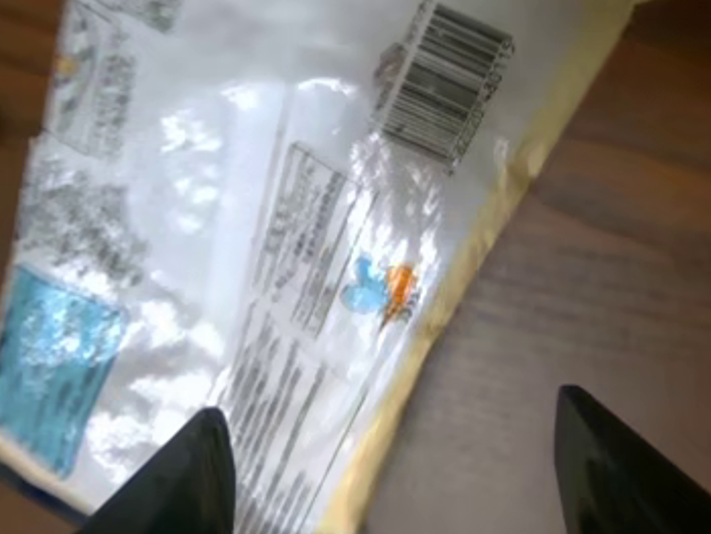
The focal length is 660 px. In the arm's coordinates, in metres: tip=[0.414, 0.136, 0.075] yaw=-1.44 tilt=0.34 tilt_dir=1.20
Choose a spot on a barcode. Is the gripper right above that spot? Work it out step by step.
Barcode: at (449, 82)
Spot straight below the gripper: (472, 263)
Offset right in the picture ≈ -0.007 m
Offset up in the picture ≈ 0.047 m
Picture right, in the arm's axes = (cos(yaw), sin(yaw)) = (cos(-1.44), sin(-1.44)) = (0.130, -0.991)
Picture up, in the arm's axes = (-sin(yaw), cos(yaw)) = (0.991, 0.130)
Move = offset right × picture right + offset up × picture up = -0.007 × (0.130, -0.991) + 0.047 × (0.991, 0.130) = (0.046, 0.013) m
Goal = tip + move = (0.414, 0.136) + (0.046, 0.013) = (0.460, 0.149) m
Length of the move = √(0.046² + 0.013²) = 0.048 m
Lined up (within 0.02 m)? 0.048 ≥ 0.02, so no
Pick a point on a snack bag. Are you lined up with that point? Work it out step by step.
Snack bag: at (350, 7)
Spot straight below the gripper: (472, 263)
Offset right in the picture ≈ -0.032 m
Offset up in the picture ≈ 0.065 m
Picture right, in the arm's axes = (cos(yaw), sin(yaw)) = (cos(-1.44), sin(-1.44)) = (0.130, -0.991)
Picture up, in the arm's axes = (-sin(yaw), cos(yaw)) = (0.991, 0.130)
Move = offset right × picture right + offset up × picture up = -0.032 × (0.130, -0.991) + 0.065 × (0.991, 0.130) = (0.060, 0.040) m
Goal = tip + move = (0.414, 0.136) + (0.060, 0.040) = (0.474, 0.176) m
Length of the move = √(0.060² + 0.040²) = 0.072 m
Lined up (within 0.02 m)? 0.072 ≥ 0.02, so no
